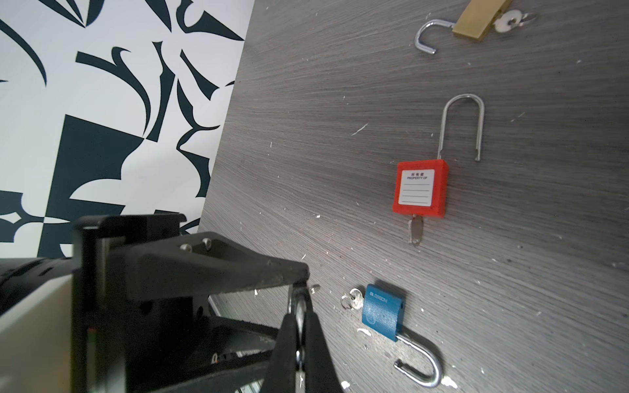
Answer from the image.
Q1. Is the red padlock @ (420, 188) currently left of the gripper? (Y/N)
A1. N.

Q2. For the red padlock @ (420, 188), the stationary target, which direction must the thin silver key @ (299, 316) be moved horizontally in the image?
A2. Right.

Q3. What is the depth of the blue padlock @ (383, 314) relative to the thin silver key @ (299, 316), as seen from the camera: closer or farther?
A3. Farther.

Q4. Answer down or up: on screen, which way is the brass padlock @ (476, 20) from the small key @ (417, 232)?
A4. Up.

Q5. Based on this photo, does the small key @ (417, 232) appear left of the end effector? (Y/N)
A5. N.

